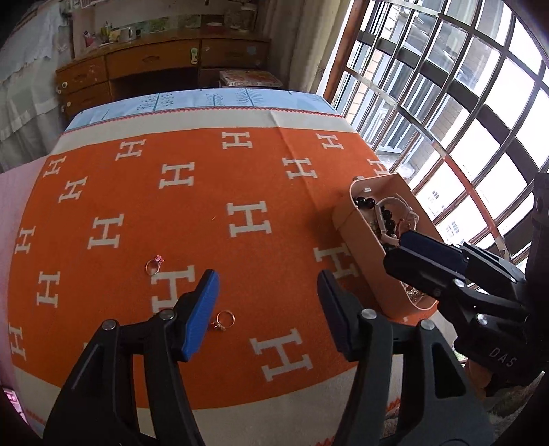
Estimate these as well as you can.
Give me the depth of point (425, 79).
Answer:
Approx. 0.411 m
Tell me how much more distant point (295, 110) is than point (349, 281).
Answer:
Approx. 0.203 m
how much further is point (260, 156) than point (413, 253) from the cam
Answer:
Approx. 0.200 m
